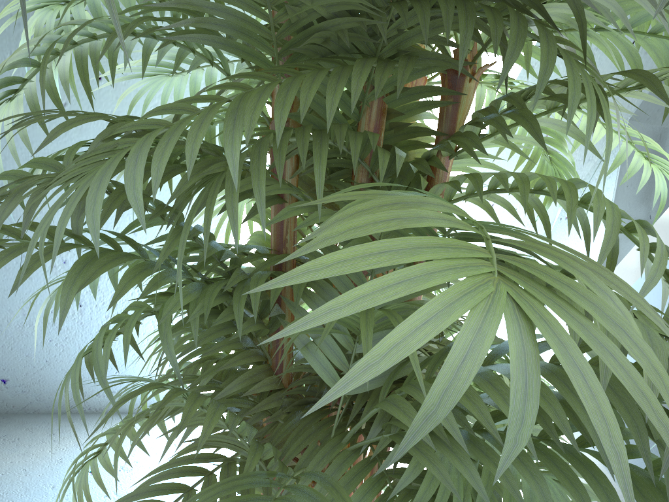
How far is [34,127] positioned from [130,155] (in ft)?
4.03

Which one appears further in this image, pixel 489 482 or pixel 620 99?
pixel 620 99

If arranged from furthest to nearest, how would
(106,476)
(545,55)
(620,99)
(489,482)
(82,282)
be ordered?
(106,476)
(620,99)
(489,482)
(82,282)
(545,55)

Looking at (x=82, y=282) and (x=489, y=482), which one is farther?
(x=489, y=482)

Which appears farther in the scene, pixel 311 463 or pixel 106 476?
pixel 106 476

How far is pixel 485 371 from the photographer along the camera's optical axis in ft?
1.41

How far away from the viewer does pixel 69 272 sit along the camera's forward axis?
0.47 meters

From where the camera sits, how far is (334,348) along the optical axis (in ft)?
1.75

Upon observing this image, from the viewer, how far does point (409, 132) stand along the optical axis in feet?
2.00

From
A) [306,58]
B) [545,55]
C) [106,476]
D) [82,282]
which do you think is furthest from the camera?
[106,476]

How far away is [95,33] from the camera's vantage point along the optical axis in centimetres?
59

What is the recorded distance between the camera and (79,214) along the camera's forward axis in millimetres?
519

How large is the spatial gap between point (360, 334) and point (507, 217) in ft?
5.30

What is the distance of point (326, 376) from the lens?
0.53 meters

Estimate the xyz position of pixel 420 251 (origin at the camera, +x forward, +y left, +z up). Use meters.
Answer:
(0.22, -0.03, 0.00)

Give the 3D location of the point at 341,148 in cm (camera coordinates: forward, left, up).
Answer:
(46, -1, 8)

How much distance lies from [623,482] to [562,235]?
197 cm

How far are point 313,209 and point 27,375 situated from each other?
2026 millimetres

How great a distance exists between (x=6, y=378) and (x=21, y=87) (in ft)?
6.18

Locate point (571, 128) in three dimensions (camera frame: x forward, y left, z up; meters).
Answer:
(0.57, -0.23, 0.12)

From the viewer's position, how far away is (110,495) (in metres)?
1.83

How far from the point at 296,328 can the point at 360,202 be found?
134 mm

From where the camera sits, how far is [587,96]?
1.32ft
